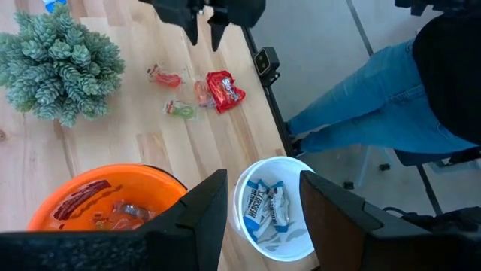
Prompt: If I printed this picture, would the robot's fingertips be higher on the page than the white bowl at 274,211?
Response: Yes.

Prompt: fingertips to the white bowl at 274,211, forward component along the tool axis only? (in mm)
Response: 263 millimeters in the pointing direction.

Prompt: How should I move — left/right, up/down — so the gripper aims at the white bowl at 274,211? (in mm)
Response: Move 45 millimeters to the right and 212 millimeters down.

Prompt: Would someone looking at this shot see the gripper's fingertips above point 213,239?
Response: Yes.

